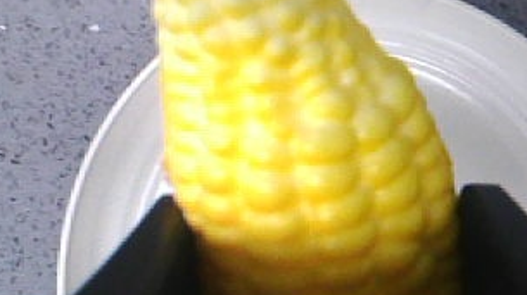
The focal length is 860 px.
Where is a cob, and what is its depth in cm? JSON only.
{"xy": [306, 159], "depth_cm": 9.9}
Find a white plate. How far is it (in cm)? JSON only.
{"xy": [522, 130], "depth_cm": 29.2}
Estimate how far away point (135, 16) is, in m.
0.343
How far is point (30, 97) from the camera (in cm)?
34.6
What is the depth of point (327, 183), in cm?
9.9
